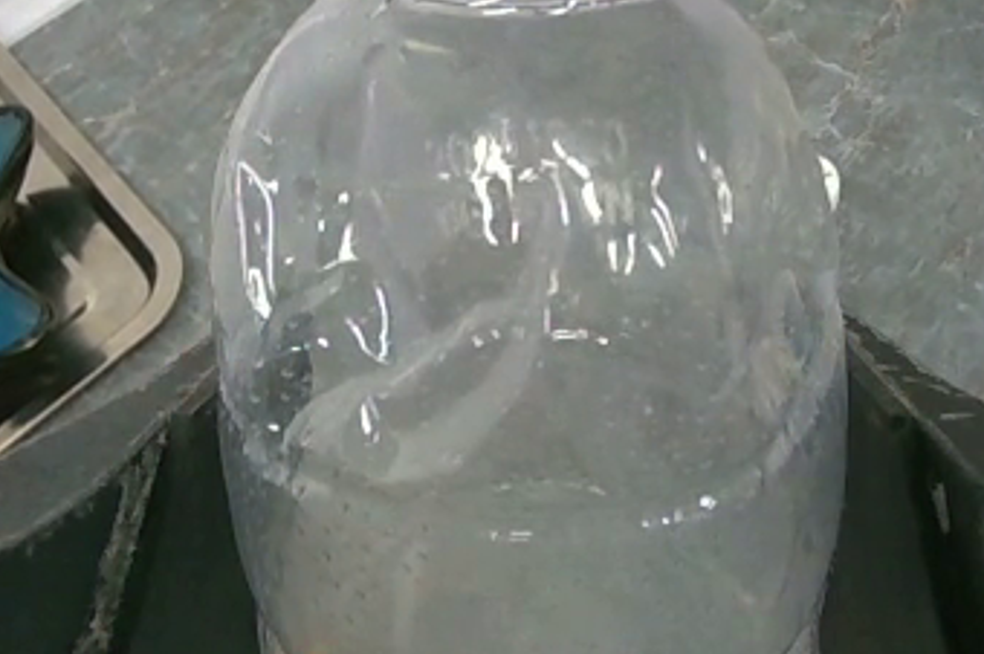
**side-to-side offset of the bottle located at (531, 328) from fingertips**
left: 0.1 cm

